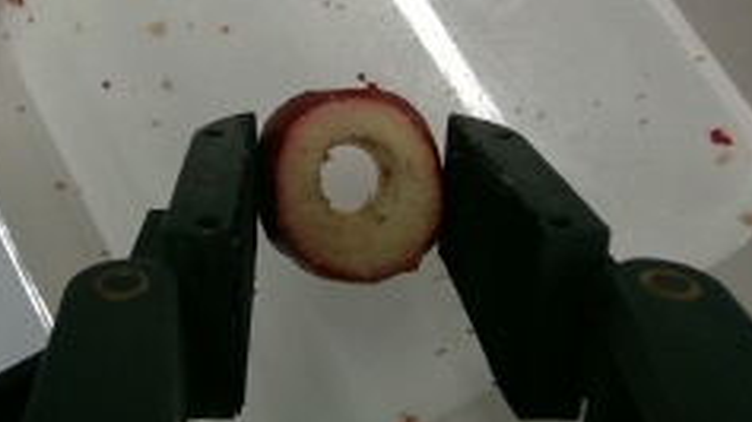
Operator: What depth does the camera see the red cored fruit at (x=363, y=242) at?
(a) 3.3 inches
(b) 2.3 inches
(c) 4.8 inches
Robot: a
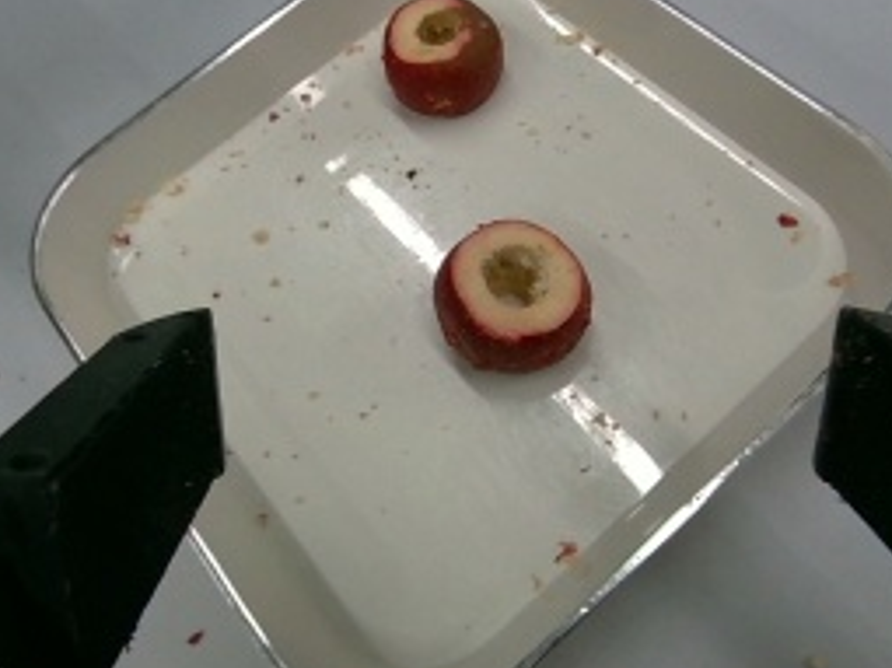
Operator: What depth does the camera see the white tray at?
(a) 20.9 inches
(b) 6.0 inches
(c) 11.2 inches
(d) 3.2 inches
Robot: b
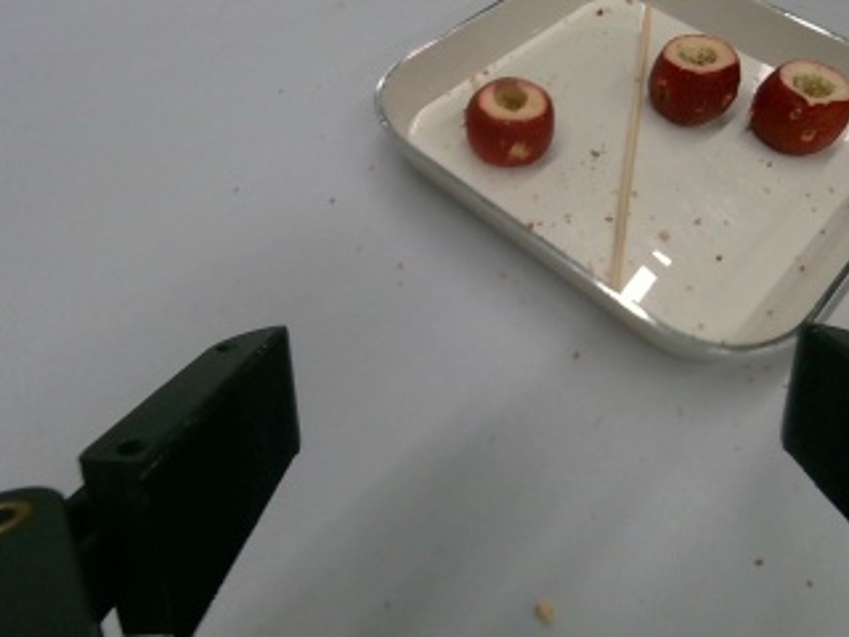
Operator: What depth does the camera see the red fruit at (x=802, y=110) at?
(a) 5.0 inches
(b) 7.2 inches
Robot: b
